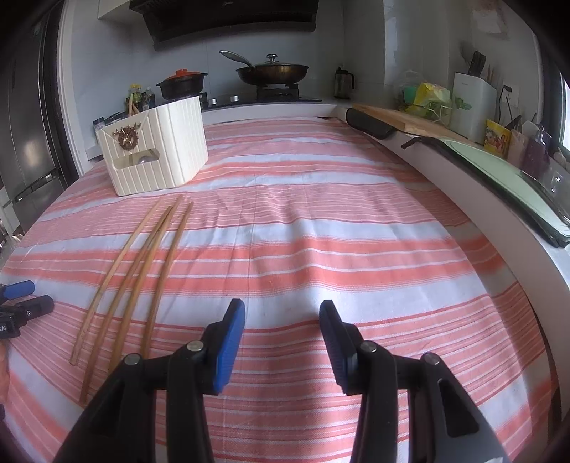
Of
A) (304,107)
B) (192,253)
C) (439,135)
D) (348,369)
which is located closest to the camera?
(348,369)

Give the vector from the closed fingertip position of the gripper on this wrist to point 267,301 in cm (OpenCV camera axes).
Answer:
(-1.0, 0.1, 1.8)

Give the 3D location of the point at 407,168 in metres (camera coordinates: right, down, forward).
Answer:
(0.220, -0.136, 0.319)

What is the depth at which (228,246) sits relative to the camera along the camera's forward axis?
190 mm

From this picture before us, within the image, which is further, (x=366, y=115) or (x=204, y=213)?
(x=366, y=115)

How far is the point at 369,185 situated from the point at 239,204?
0.559 feet

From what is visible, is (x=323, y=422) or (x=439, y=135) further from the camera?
(x=439, y=135)

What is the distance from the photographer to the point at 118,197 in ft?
0.945

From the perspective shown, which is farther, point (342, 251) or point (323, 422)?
point (342, 251)

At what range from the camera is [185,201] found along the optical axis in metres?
0.253

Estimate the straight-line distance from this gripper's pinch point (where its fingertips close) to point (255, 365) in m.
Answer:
0.040

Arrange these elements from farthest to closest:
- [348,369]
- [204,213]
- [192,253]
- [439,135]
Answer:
1. [439,135]
2. [204,213]
3. [192,253]
4. [348,369]

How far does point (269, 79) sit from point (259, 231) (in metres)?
0.831

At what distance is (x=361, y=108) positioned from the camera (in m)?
0.467

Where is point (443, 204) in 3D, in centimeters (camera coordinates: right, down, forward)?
(21.6, -5.5, 22.9)

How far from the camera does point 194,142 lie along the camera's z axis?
296 millimetres

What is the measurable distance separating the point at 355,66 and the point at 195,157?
3.450 feet

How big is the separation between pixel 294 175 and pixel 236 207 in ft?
0.336

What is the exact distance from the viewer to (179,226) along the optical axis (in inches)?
8.37

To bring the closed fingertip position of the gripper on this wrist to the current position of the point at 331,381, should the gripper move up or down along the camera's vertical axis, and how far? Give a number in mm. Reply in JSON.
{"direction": "down", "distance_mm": 37}

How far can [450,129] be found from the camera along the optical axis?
1.724 feet

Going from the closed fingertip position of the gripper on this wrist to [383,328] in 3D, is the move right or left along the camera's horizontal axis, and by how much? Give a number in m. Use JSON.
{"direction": "right", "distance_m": 0.066}

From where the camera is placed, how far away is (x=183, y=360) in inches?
2.60

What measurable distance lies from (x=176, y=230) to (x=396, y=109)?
0.908 metres

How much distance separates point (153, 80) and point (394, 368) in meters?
1.522

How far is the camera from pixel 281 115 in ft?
2.096

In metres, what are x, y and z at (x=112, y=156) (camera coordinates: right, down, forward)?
(-0.262, -0.139, 0.241)
